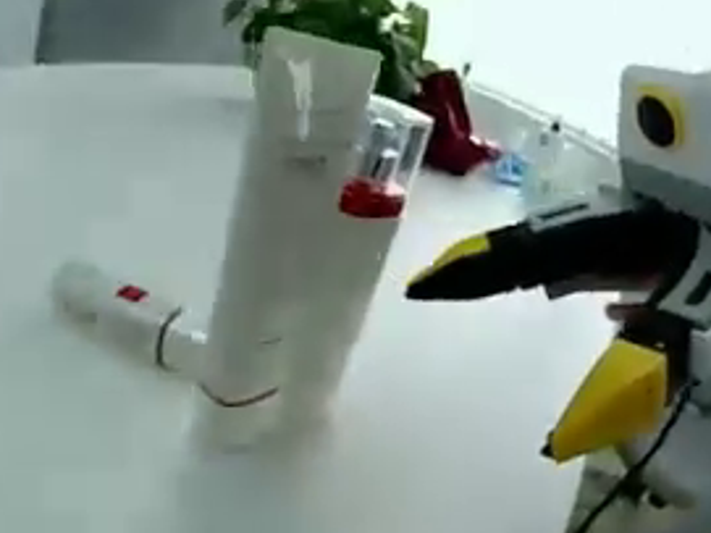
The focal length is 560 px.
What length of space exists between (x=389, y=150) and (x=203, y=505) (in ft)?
0.579

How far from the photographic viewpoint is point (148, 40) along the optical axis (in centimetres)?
289.5

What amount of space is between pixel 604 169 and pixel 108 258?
213.3 cm

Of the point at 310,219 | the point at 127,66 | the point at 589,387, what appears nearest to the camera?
the point at 589,387

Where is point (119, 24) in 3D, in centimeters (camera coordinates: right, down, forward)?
(-132.3, -152.8, 292.9)

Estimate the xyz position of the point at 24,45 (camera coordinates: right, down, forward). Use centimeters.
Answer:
(-169.9, -131.2, 249.3)

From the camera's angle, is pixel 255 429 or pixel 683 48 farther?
pixel 683 48

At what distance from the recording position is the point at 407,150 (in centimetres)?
25.5

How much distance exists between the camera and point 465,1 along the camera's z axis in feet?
7.299

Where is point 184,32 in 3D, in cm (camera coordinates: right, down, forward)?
(-87.1, -133.3, 280.0)

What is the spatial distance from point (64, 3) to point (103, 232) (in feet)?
11.620

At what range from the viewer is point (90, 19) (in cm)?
298.9

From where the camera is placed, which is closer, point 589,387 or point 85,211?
point 589,387

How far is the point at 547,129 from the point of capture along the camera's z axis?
1.469m

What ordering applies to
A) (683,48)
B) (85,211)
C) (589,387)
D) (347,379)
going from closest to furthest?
(589,387) → (347,379) → (85,211) → (683,48)

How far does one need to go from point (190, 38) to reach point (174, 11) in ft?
0.660

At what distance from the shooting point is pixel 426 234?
25.76 inches

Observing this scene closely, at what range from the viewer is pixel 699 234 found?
21.2 cm

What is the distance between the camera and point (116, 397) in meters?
0.257

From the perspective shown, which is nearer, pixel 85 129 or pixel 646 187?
pixel 646 187

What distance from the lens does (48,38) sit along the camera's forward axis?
313.5 centimetres

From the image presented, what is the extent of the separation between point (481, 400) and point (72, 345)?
0.881 feet

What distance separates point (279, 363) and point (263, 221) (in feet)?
0.235
